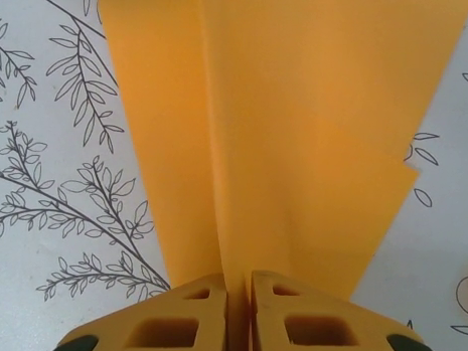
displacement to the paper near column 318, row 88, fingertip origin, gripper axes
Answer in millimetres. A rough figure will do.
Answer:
right by 21 mm, up by 39 mm, forward by 36 mm
